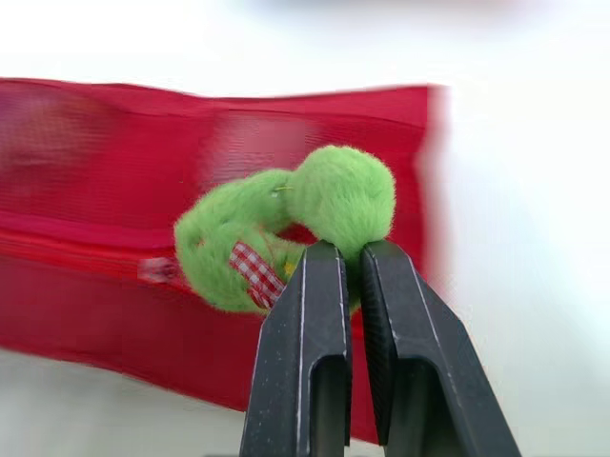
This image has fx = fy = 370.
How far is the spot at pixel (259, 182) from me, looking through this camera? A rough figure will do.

12 cm

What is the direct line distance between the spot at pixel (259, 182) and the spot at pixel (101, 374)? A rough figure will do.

8 cm

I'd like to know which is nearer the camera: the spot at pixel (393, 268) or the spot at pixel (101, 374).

The spot at pixel (393, 268)

